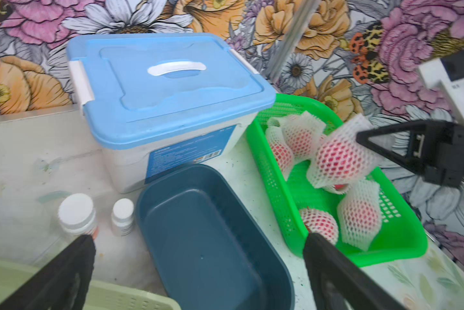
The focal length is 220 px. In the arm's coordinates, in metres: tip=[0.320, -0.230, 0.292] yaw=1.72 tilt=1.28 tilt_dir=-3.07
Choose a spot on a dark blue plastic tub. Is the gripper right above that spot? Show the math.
Dark blue plastic tub: at (222, 271)
Spot straight below the gripper: below the picture
Gap right in the picture ≈ 0.105 m
Gap up in the picture ≈ 0.063 m
Picture right, in the arm's axes = (cos(yaw), sin(yaw)) = (cos(1.72), sin(1.72)) = (-0.149, 0.989)
Picture up, in the arm's axes = (-sin(yaw), cos(yaw)) = (-0.989, -0.149)
Move = gap right × picture right + gap up × picture up = 0.105 × (-0.149, 0.989) + 0.063 × (-0.989, -0.149) = (-0.078, 0.094) m
Target = tip + move = (0.320, -0.230) + (-0.078, 0.094) = (0.242, -0.136) m
Length of the move = √((-0.078)² + 0.094²) = 0.122 m
Lined up (within 0.02 m)? 0.122 ≥ 0.02, so no
